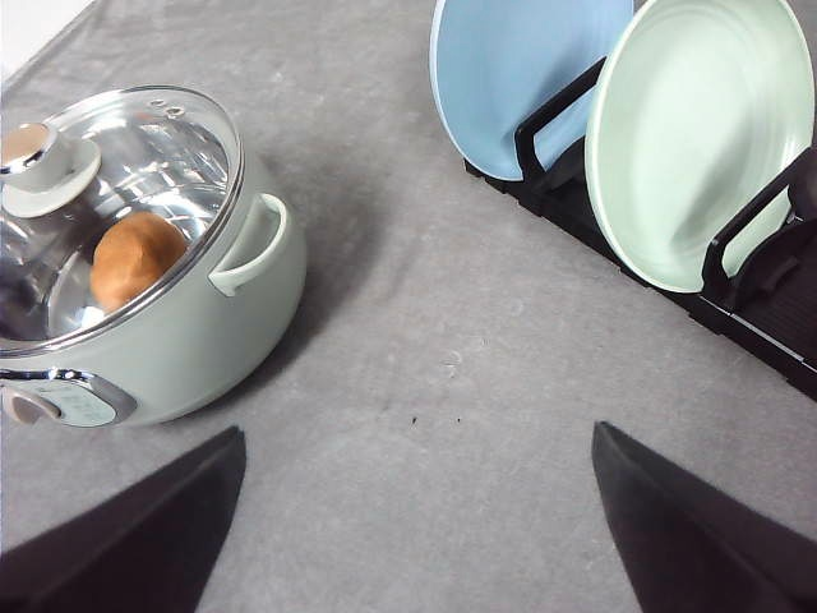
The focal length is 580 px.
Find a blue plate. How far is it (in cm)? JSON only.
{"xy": [503, 54], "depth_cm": 45.5}
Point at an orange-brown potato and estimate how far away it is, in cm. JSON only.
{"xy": [143, 245], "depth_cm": 43.1}
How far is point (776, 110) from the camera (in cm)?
40.3
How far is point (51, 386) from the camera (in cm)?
36.7
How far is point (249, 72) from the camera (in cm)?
70.5
